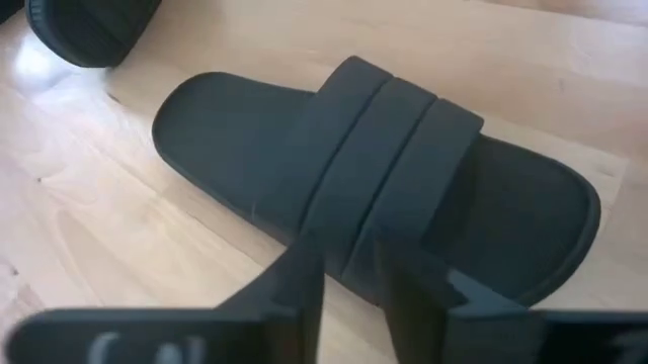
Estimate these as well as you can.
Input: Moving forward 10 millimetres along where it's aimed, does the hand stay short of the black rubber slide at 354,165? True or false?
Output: true
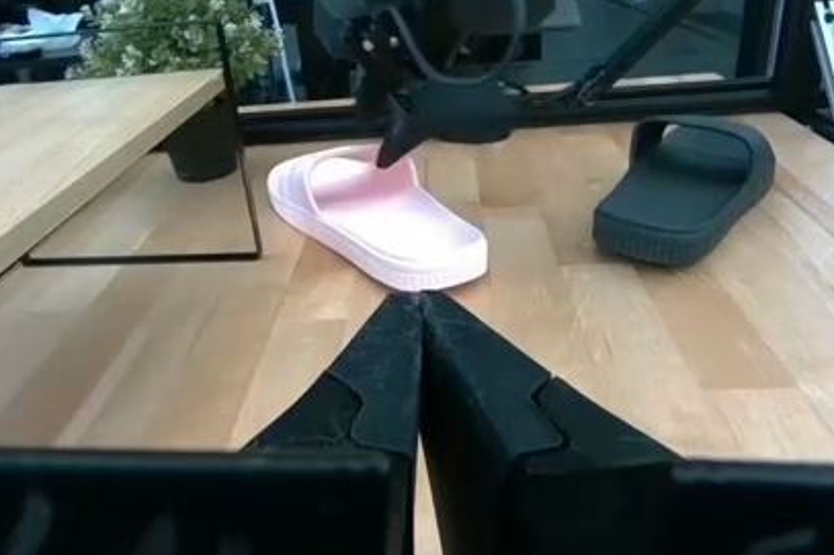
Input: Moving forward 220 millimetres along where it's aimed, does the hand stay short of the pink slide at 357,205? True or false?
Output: true
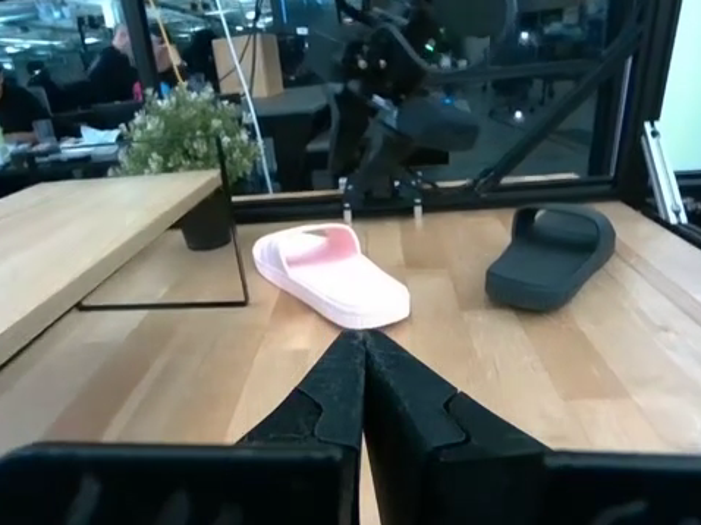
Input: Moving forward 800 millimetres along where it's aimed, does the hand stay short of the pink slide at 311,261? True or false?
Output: false
